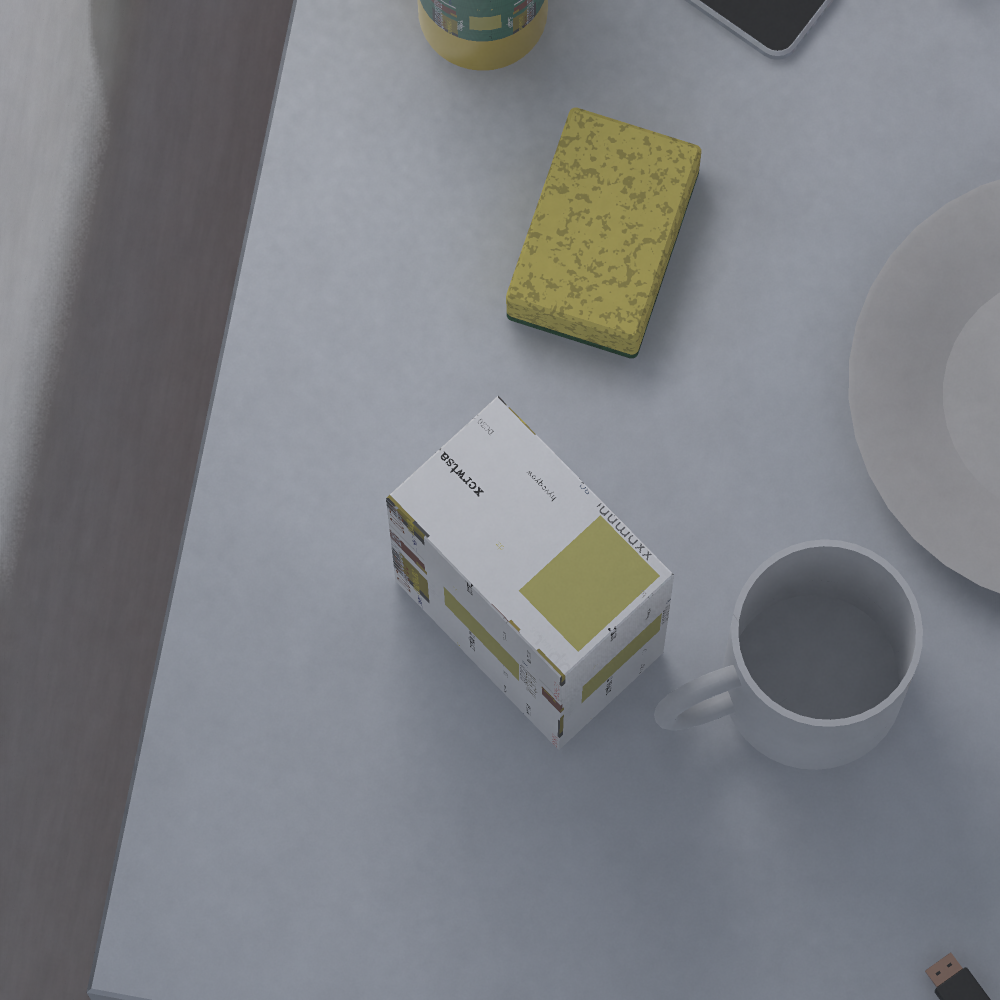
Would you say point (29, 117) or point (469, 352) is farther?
point (469, 352)

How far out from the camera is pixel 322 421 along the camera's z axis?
6.924 feet

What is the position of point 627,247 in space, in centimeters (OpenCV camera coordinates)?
(5.7, -11.3, 209.5)

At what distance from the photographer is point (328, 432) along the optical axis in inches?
83.04

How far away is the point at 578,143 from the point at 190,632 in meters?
0.28

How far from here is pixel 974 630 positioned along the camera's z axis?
82.12 inches

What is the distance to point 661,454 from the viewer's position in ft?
6.91

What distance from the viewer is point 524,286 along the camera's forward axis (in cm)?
209.1

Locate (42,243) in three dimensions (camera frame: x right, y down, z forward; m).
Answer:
(-0.199, -0.112, 2.035)

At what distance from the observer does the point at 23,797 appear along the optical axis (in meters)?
2.29

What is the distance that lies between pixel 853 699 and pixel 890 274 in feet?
0.63

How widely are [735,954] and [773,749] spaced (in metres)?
0.09

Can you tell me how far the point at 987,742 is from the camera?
2074 millimetres

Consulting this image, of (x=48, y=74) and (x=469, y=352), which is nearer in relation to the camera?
(x=48, y=74)

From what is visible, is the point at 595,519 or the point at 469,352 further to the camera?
the point at 469,352

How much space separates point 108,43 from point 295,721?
321mm

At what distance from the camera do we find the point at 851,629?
6.831ft
